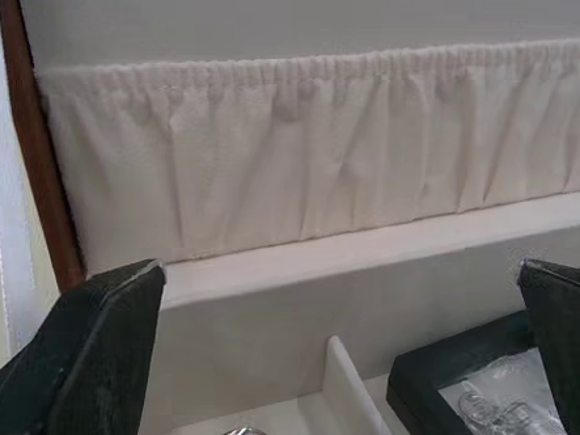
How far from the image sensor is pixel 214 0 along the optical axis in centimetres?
13.1

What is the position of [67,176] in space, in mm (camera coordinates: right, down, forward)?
(-58, -11, 136)

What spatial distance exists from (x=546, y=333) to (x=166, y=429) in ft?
0.392

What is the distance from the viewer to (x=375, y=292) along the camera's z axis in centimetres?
15.9

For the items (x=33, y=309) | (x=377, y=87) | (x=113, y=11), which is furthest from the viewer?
(x=377, y=87)

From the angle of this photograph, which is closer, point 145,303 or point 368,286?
point 145,303

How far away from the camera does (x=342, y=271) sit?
15.1 cm

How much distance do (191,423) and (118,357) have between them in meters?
0.100

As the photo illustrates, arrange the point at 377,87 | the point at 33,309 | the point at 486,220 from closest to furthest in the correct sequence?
1. the point at 33,309
2. the point at 377,87
3. the point at 486,220

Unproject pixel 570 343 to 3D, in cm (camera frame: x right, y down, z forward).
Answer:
(4.5, 2.0, 8.2)

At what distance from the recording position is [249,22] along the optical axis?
136mm

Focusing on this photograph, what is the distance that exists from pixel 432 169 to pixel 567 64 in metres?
0.058

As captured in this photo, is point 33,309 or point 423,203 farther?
point 423,203

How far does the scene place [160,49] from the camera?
132 millimetres

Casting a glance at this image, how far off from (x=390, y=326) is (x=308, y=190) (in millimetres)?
53

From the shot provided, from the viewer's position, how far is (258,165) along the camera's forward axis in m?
0.153

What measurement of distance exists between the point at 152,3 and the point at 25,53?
32 mm

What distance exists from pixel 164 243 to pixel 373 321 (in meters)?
0.070

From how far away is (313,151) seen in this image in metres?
0.156

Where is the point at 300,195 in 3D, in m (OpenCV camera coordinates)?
(0.003, -0.007, 0.161)

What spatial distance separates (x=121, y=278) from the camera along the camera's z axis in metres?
0.085

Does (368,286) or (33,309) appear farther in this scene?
(368,286)

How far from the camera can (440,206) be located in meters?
0.181
